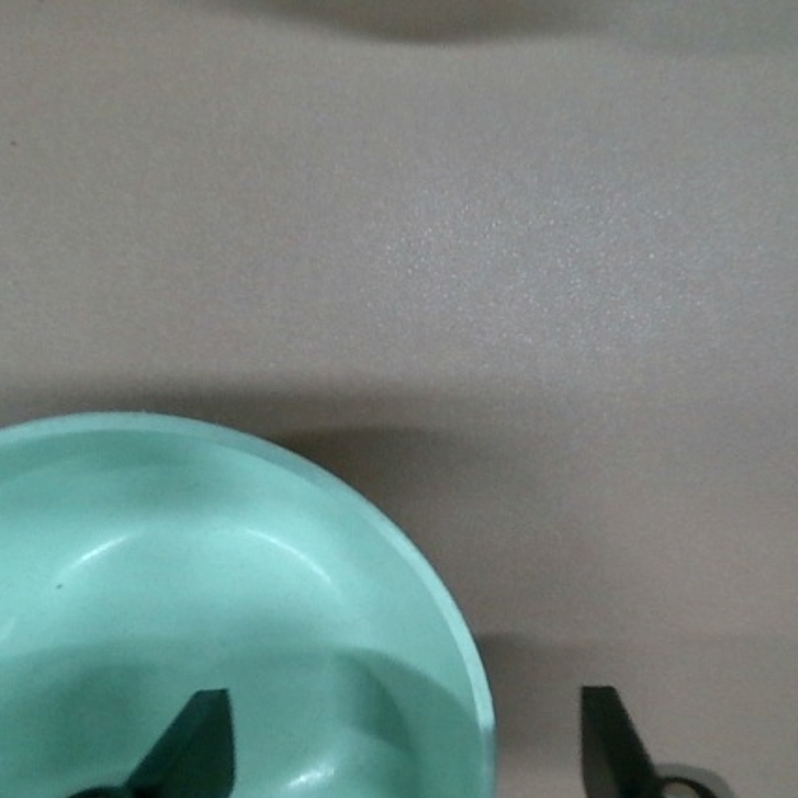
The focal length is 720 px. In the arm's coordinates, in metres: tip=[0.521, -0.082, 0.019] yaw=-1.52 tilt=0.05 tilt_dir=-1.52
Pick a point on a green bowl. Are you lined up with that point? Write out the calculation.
Green bowl: pixel (96, 595)
Spot straight below the gripper: (406, 707)
Gap right in the picture ~ -0.074 m
Gap up in the picture ~ 0.026 m
Picture right, in the arm's axes = (cos(yaw), sin(yaw)) = (cos(-1.52), sin(-1.52)) = (0.051, -0.999)
Picture up, in the arm's axes = (-sin(yaw), cos(yaw)) = (0.999, 0.051)
Move = gap right * picture right + gap up * picture up = -0.074 * (0.051, -0.999) + 0.026 * (0.999, 0.051) = (0.022, 0.075) m
New position = tip + move = (0.521, -0.082) + (0.022, 0.075) = (0.543, -0.007) m
Distance to move = sqrt(0.022**2 + 0.075**2) = 0.078 m
Lined up (within 0.02 m)? 0.078 >= 0.02, so no
